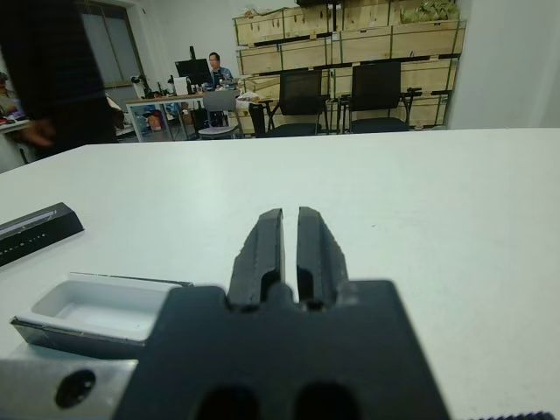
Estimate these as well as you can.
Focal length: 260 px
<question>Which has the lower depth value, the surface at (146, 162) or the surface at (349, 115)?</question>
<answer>the surface at (146, 162)</answer>
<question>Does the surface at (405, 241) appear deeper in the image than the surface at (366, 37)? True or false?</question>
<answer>false</answer>
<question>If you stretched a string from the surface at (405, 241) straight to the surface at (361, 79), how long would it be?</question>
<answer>roughly 8.0 feet</answer>
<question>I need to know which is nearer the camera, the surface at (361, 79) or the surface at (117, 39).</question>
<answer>the surface at (361, 79)</answer>
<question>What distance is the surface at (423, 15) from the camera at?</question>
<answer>roughly 7.3 feet</answer>
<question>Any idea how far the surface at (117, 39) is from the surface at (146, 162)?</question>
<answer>roughly 16.1 feet</answer>
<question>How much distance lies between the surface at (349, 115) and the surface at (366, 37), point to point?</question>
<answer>roughly 2.3 feet</answer>
